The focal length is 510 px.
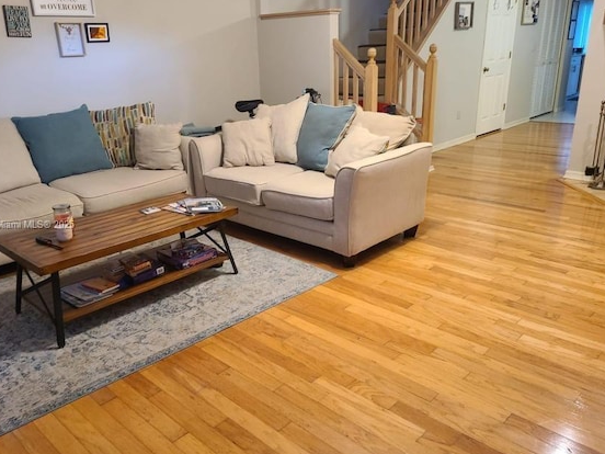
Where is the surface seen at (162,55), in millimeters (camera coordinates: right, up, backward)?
(-1266, 1553, -4595)

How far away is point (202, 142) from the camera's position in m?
3.84

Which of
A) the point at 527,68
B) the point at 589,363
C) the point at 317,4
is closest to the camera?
the point at 589,363

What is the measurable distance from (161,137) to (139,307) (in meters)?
1.60

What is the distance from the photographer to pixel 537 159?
19.2 ft

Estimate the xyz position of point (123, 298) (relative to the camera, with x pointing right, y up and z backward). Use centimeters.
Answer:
(-89, -36, -253)

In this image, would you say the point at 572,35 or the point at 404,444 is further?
the point at 572,35

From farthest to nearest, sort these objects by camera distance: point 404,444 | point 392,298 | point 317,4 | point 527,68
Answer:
1. point 527,68
2. point 317,4
3. point 392,298
4. point 404,444

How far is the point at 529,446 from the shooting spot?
1.76 m

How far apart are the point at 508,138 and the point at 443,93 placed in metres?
1.40

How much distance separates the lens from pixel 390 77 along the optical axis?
5484mm

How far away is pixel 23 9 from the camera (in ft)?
12.0

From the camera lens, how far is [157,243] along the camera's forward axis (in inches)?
142

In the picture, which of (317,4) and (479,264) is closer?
(479,264)

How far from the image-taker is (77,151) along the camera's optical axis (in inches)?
144

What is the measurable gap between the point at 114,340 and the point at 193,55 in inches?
129

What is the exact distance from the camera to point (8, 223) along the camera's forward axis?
9.55 ft

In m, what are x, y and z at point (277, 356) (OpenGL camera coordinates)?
(-0.11, -0.58, -2.28)

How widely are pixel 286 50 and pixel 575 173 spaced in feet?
9.95

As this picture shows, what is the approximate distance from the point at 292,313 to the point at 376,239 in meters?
0.85

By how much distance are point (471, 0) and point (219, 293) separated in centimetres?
526

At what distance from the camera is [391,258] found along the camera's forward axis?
3.31m

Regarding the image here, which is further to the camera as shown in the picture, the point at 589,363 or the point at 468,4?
the point at 468,4
